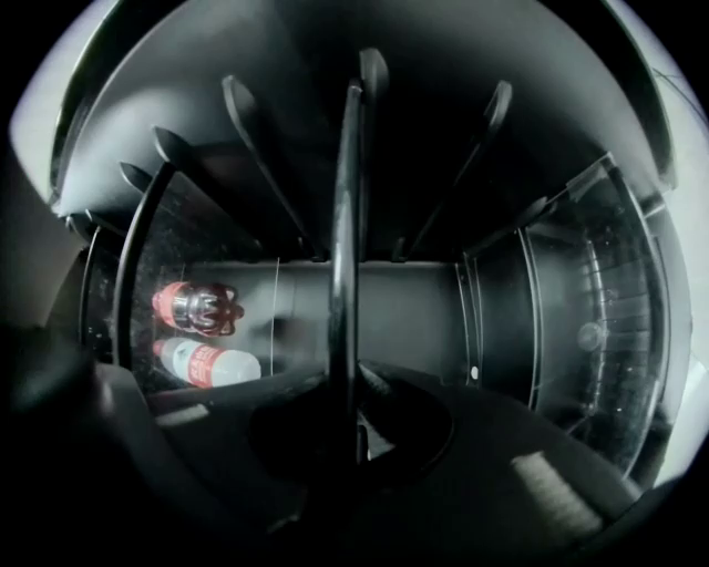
Input: I want to know how far pixel 334,303 is from the camera. Round it. Tell me briefly.
Output: Around 3 inches.
Input: Range to pixel 228,360? Round it. Tell me briefly.
Output: 6 inches or so.
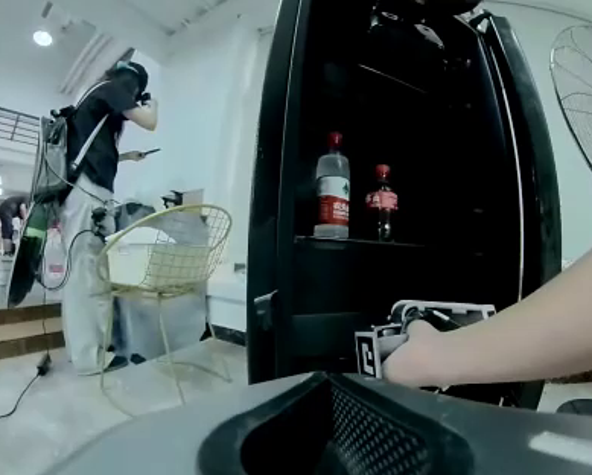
Input: I want to know how far the black fridge at 411,153 is from the camera. Round it. Tell me briefly.
Output: Around 16 inches.
Input: Range to pixel 262,253? Round it. Tell me briefly.
Output: 7 inches or so.
